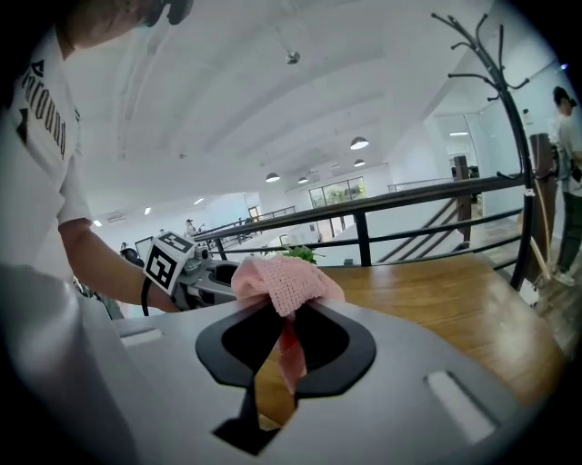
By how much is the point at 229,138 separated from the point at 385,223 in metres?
4.509

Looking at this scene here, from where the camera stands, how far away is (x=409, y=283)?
0.379 metres

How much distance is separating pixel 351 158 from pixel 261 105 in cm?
478.0

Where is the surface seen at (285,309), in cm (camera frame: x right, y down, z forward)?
(-0.4, 5.7, 8.8)

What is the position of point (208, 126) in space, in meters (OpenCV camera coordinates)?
(-2.082, -2.574, 2.708)

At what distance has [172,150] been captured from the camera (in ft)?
9.290

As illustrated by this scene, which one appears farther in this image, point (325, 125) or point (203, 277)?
point (325, 125)

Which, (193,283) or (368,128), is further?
(368,128)

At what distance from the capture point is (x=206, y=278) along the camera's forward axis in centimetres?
18.5

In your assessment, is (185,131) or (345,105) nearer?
(185,131)

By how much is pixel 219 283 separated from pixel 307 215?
72.4 cm

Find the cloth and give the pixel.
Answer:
(279, 284)

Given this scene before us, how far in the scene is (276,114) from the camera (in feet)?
10.048

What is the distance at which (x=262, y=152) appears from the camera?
4764 mm

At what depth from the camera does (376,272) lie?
20.49 inches

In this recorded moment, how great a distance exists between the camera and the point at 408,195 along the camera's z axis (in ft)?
1.857

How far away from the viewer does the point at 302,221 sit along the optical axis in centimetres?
88.6

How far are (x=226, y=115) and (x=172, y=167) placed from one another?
2555mm
